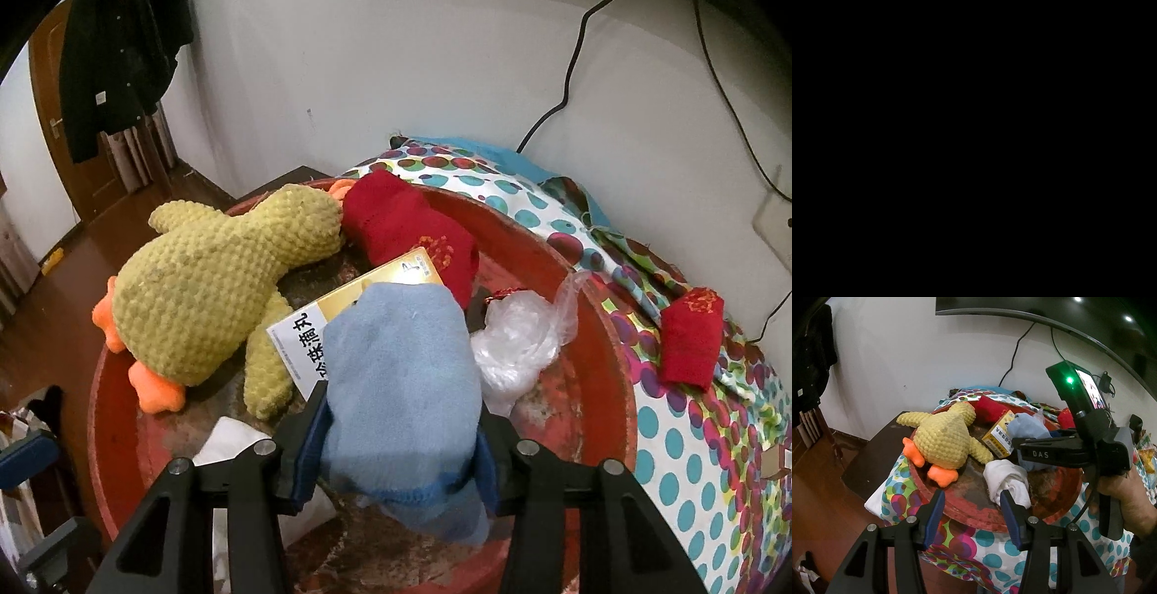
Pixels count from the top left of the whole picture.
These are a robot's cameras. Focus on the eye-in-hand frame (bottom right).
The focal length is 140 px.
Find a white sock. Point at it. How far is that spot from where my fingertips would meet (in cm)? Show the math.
Where the fingertips would meet: pixel (972, 490), depth ≈ 13.1 cm
White sock: pixel (1006, 480), depth ≈ 16.9 cm
Forward = object depth − fingertip depth = 16.9 − 13.1 = 3.8 cm
Right of the fingertips ≈ 4.3 cm
Down from the fingertips ≈ -0.3 cm
Distance = √(forward² + right² + down²) = √(3.8² + 4.3² + (-0.3)²) = 5.7 cm
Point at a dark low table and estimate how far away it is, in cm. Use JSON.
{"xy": [869, 457], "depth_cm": 42.7}
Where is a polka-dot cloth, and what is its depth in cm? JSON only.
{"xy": [987, 555], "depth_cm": 13.8}
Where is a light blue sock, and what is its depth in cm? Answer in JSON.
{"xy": [1029, 432], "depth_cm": 20.4}
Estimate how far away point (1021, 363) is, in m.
0.393
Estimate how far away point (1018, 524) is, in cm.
7.3
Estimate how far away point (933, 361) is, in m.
0.464
